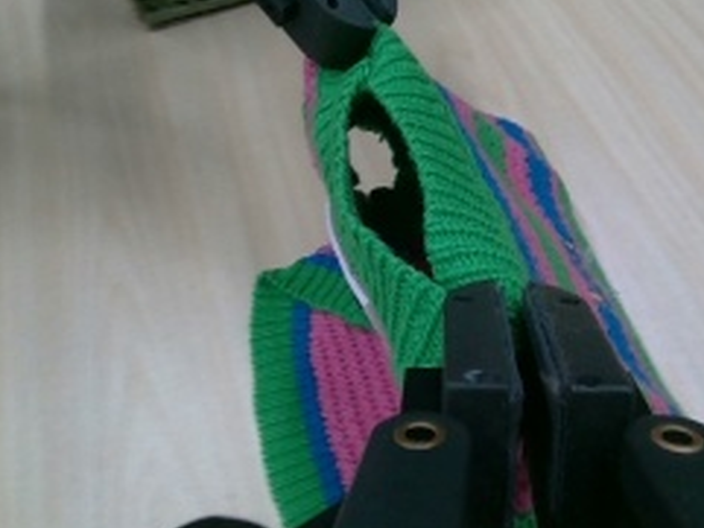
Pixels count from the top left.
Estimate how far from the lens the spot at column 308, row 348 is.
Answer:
24.7 cm.
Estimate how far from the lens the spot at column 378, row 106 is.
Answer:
16.3 cm.
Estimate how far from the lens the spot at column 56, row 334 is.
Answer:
27.5 cm.
